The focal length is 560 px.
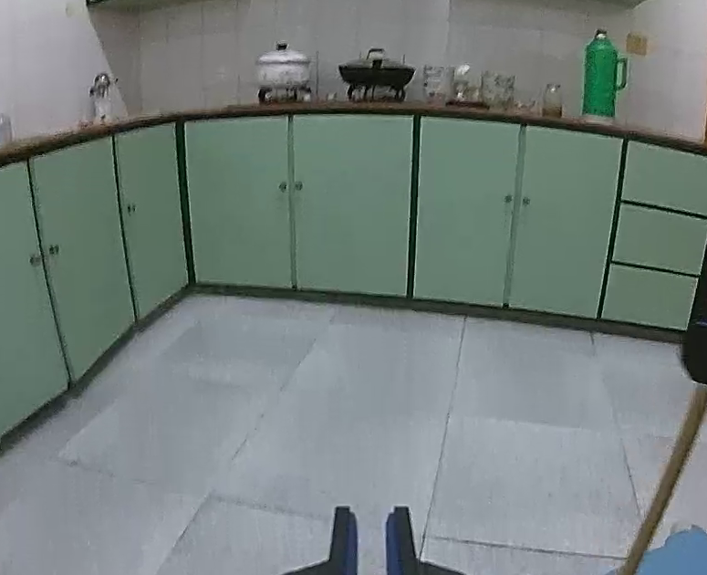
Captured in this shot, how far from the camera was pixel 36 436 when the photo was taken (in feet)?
4.561

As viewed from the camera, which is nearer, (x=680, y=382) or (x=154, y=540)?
(x=154, y=540)

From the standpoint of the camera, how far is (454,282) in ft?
6.989

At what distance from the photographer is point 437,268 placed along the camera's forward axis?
83.96 inches

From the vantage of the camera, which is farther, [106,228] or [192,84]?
[192,84]

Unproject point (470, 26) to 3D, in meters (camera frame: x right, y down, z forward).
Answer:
(0.500, -1.185, 2.288)

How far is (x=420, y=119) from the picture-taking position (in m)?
1.948

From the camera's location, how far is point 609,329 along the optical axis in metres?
2.034

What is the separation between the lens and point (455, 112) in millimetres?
1907

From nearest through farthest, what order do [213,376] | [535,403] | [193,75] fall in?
[535,403] < [213,376] < [193,75]

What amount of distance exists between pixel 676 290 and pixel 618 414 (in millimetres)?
698

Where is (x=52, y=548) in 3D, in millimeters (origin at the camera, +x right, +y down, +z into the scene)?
(-668, 537, 997)

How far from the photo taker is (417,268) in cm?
215.4

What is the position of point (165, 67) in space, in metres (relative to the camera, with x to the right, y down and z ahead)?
(-0.967, -1.183, 2.667)

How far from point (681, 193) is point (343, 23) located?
1621mm

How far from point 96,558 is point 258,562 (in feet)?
1.171

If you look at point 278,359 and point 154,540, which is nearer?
point 154,540

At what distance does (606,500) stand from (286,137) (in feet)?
5.427

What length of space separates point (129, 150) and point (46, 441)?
1.038 meters

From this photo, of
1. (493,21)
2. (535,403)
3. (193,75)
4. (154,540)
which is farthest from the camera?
(193,75)

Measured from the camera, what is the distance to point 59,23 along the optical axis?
2039mm

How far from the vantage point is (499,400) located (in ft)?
5.191

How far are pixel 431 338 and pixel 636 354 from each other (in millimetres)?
774
